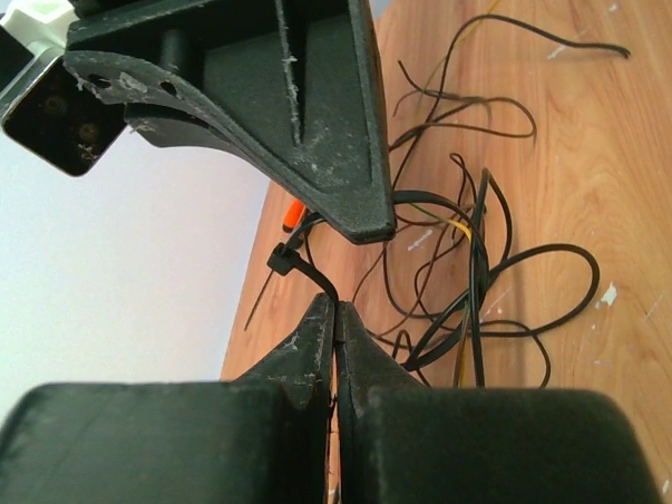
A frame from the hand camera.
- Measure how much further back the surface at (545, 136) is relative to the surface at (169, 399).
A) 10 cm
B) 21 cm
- B
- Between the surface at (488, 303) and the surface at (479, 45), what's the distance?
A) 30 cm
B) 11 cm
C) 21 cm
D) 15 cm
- C
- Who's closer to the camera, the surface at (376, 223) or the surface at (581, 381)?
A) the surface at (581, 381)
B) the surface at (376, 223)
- B
